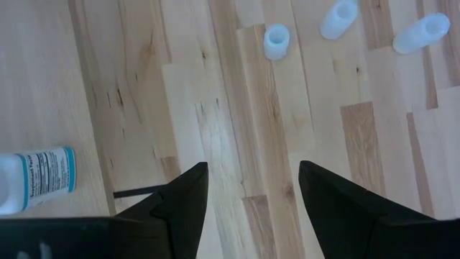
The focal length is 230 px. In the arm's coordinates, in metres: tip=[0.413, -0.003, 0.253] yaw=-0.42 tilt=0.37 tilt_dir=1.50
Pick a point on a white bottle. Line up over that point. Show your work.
White bottle: at (37, 173)
Going straight down, the gripper lands at: (261, 143)
Gap right in the picture ≈ -0.192 m
Gap up in the picture ≈ -0.017 m
Picture right, in the arm's axes = (cos(yaw), sin(yaw)) = (cos(-0.42), sin(-0.42)) = (0.913, -0.408)
Picture up, in the arm's axes = (-sin(yaw), cos(yaw)) = (0.408, 0.913)
Move = gap right × picture right + gap up × picture up = -0.192 × (0.913, -0.408) + (-0.017) × (0.408, 0.913) = (-0.182, 0.063) m
New position = tip + move = (0.413, -0.003) + (-0.182, 0.063) = (0.231, 0.060) m
Distance to move = √((-0.182)² + 0.063²) = 0.193 m
Lined up already (within 0.02 m)? 0.193 ≥ 0.02, so no
